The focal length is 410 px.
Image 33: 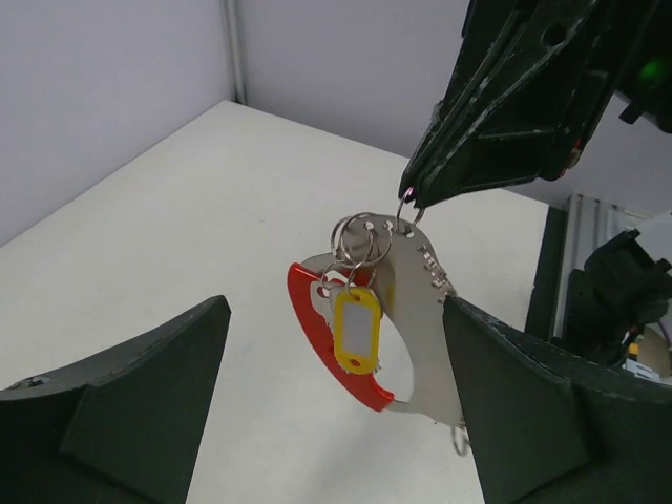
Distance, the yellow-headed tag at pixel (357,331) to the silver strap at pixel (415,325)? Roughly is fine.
around 28 millimetres
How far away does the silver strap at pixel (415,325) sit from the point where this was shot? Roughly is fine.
around 189 millimetres
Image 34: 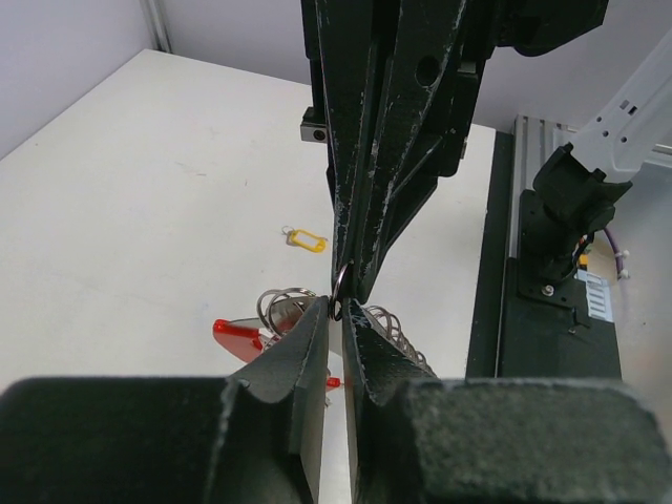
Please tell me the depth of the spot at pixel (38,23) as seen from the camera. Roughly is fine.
around 583 millimetres
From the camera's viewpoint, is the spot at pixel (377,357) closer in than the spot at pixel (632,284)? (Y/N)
Y
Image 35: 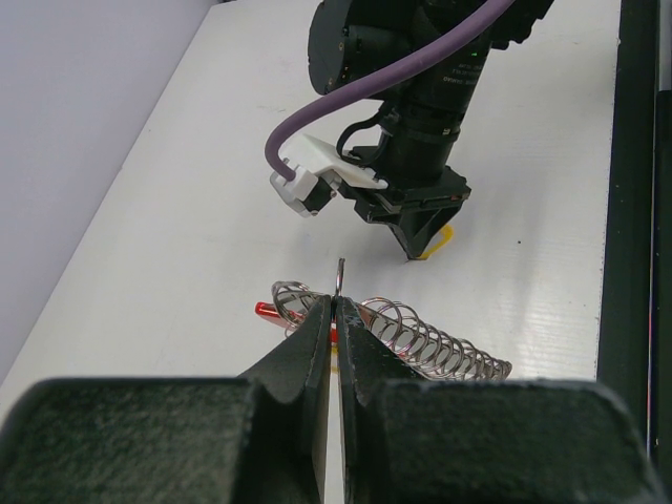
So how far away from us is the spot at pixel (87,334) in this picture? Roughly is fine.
around 544 millimetres
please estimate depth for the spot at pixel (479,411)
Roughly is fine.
around 32 millimetres
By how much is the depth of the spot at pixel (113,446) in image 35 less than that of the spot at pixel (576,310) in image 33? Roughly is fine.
505 millimetres
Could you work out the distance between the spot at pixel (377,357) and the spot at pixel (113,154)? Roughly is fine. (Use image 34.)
around 655 millimetres
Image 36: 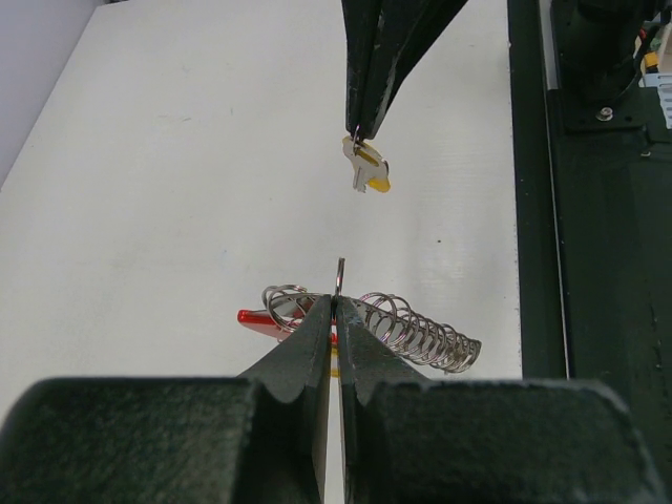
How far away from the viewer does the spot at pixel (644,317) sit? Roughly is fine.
around 331 millimetres
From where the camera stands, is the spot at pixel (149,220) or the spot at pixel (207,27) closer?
the spot at pixel (149,220)
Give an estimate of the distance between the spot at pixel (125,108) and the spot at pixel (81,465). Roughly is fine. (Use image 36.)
around 682 millimetres
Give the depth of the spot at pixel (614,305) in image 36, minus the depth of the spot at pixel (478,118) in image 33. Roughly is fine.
180 millimetres
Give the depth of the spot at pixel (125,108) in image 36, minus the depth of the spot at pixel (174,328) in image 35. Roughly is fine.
101 millimetres
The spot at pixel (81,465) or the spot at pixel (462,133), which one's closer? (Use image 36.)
the spot at pixel (81,465)
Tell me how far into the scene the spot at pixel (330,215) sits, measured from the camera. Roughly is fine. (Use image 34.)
around 575 millimetres
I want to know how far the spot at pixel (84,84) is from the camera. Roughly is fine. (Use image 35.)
around 607 millimetres
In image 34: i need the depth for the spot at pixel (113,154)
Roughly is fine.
around 617 millimetres
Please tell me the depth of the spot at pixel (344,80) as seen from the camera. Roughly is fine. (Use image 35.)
around 245 millimetres
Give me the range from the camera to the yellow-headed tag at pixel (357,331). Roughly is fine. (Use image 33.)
around 197 millimetres
